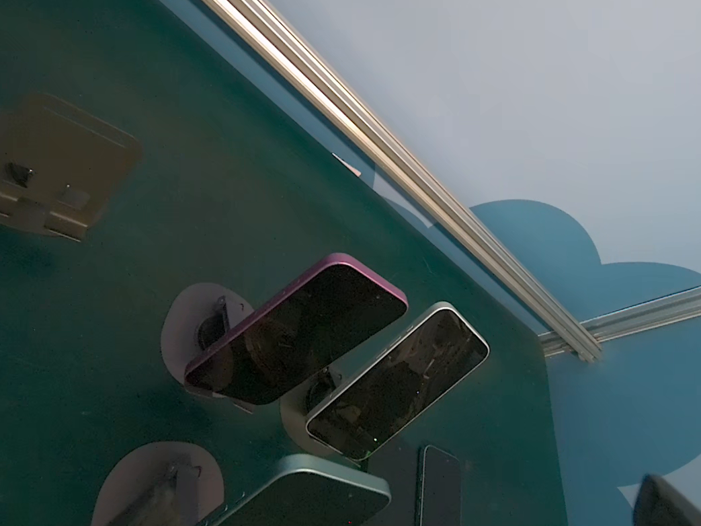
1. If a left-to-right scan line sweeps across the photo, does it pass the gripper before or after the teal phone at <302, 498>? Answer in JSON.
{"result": "after"}
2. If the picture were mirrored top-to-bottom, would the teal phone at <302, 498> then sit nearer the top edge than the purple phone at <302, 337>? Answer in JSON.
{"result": "yes"}
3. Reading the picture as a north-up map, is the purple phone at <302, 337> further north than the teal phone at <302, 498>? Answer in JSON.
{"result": "yes"}
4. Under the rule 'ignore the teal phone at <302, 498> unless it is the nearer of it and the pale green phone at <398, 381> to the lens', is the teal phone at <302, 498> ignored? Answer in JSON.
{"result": "no"}
